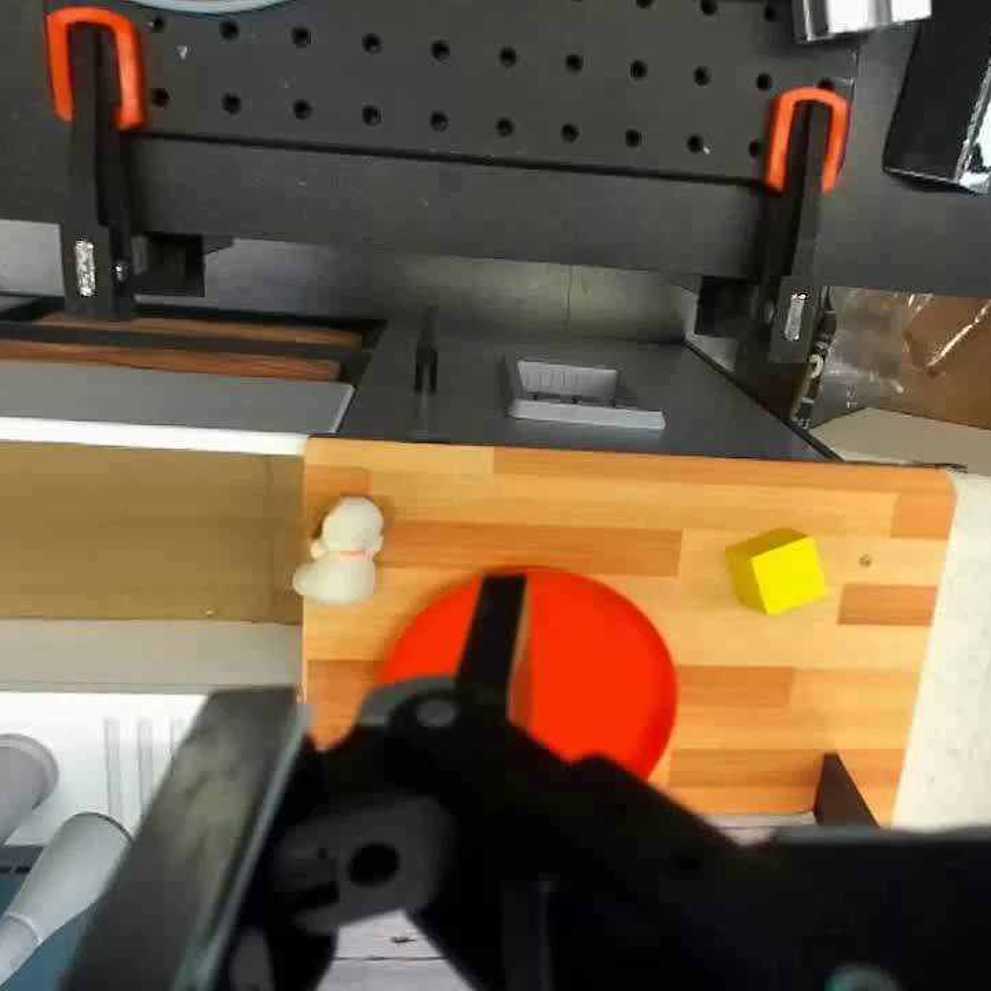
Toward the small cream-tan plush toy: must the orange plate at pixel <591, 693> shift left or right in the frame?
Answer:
left
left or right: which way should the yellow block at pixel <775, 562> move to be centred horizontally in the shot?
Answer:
left
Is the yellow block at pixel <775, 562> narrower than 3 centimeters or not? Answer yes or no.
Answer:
no
